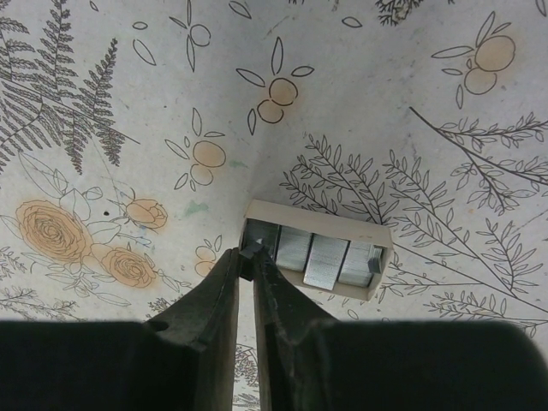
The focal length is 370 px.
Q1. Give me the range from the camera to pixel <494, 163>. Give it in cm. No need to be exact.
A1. 13

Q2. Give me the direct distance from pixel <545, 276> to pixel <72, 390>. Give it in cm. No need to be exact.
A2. 17

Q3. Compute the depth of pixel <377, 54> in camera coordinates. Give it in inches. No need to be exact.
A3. 4

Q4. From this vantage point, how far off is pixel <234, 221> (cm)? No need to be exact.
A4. 16

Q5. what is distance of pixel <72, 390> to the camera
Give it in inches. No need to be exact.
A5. 1

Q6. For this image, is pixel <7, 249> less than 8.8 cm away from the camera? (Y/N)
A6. N

